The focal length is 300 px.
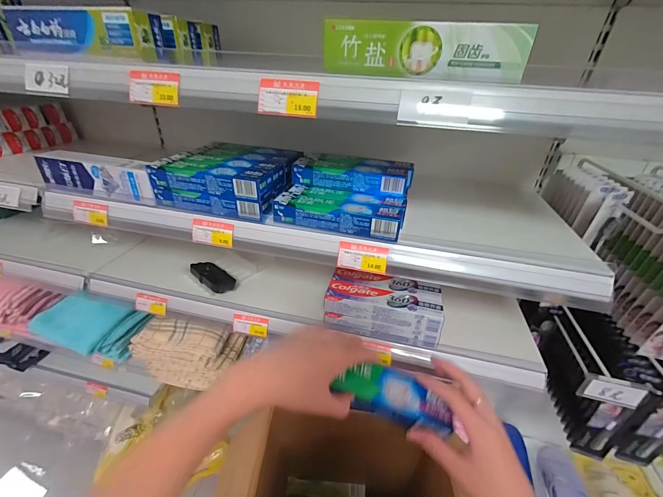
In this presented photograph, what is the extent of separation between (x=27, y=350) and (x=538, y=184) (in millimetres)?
1479

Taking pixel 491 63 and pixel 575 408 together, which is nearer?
pixel 491 63

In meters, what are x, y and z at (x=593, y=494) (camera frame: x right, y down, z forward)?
(0.749, 0.707, 0.862)

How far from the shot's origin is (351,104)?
0.328 m

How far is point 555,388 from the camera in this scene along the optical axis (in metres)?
0.669

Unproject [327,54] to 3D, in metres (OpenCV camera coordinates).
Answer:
(-0.004, -0.211, 0.328)

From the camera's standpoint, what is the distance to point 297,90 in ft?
1.097

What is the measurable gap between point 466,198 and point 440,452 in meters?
0.500

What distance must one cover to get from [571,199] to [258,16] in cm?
79.7

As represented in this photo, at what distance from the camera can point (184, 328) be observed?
25.48 inches

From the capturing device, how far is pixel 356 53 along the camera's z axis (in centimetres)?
32.2

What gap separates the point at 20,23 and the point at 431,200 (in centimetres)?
72.4

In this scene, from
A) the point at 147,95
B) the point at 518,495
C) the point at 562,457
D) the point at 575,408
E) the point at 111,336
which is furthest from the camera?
the point at 562,457

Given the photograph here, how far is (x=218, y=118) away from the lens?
2.656ft

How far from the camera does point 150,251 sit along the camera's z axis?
0.735 m

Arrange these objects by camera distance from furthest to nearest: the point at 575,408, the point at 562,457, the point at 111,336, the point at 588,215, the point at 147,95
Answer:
the point at 562,457 > the point at 111,336 > the point at 575,408 > the point at 588,215 > the point at 147,95

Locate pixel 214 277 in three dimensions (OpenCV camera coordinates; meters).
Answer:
(-0.234, 0.059, 0.602)

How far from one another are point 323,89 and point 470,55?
15.2 centimetres

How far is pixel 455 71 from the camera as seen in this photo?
0.309m

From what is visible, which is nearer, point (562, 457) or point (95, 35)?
point (95, 35)

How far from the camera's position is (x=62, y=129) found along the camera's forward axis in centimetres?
77.1

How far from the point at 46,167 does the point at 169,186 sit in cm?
24.6

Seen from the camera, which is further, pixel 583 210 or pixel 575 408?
pixel 575 408
